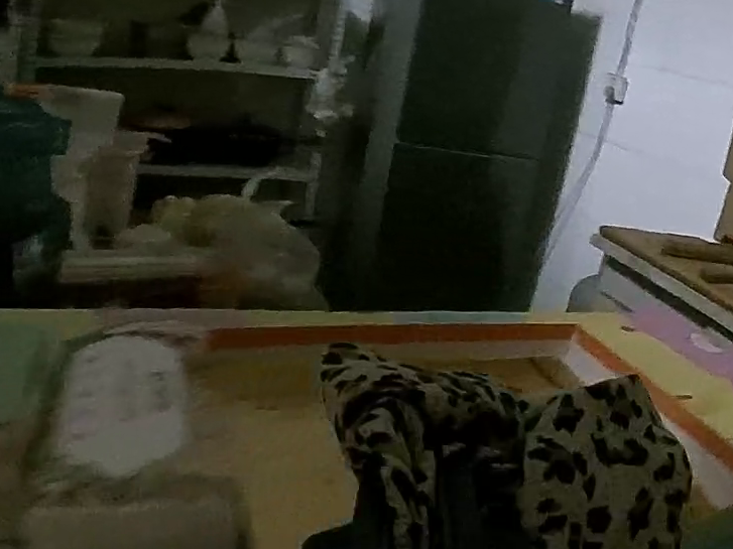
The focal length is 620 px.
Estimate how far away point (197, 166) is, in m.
1.81
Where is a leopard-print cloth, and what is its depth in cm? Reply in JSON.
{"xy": [588, 483], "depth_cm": 12.4}
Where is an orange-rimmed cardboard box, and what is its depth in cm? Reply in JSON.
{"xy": [406, 336], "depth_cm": 45.2}
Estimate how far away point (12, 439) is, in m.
0.21
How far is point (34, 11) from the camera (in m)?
1.41
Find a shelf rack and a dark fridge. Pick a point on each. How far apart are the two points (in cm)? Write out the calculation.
Shelf rack: at (205, 19), depth ≈ 173.9 cm
Dark fridge: at (477, 120), depth ≈ 199.6 cm
Gap in the image plane ≈ 93.1 cm
Depth gap = 199.6 - 173.9 = 25.7 cm
Total distance = sqrt(gap in the image plane^2 + depth gap^2) = sqrt(93.1^2 + 25.7^2) = 96.6 cm
